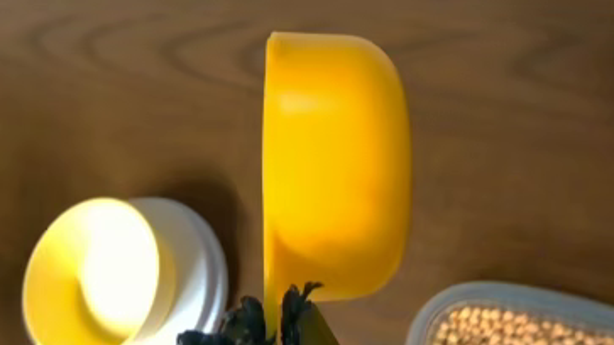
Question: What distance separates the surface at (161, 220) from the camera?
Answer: 43.1 cm

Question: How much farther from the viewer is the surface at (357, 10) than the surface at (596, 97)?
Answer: 8.3 cm

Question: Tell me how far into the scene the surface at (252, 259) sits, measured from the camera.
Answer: 44.9 cm

